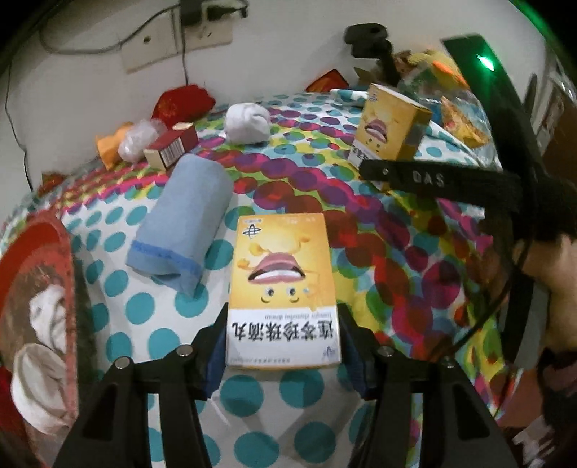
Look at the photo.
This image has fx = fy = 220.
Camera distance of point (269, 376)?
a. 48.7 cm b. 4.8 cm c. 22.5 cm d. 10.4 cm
d
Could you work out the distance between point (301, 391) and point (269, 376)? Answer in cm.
1.9 cm
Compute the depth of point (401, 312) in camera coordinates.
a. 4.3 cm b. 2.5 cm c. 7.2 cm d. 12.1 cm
d
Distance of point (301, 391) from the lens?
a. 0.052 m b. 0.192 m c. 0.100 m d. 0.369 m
c
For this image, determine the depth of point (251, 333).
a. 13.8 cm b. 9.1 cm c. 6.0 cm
b
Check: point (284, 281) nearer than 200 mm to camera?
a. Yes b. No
a
